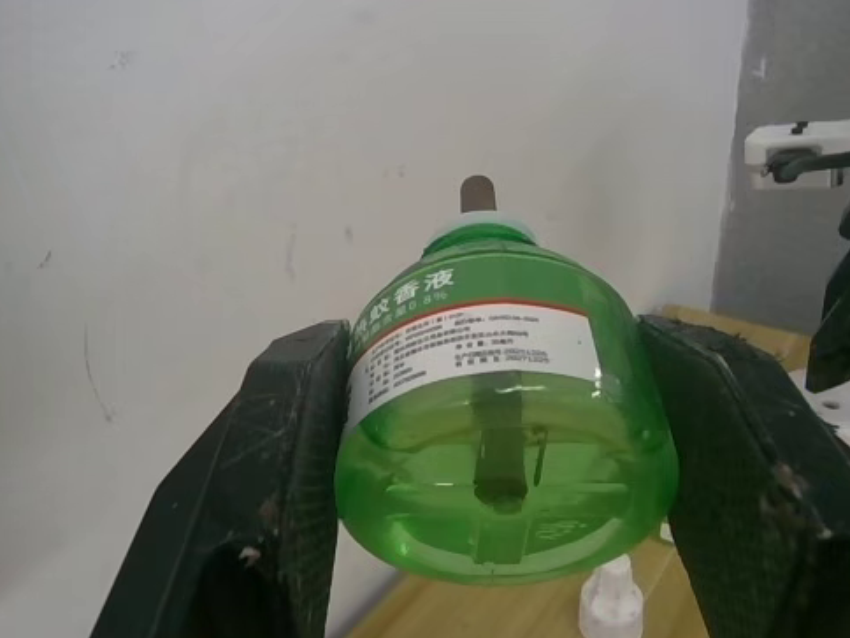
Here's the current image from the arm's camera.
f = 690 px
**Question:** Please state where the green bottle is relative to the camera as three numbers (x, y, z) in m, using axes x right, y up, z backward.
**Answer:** (0.008, -0.019, -0.077)

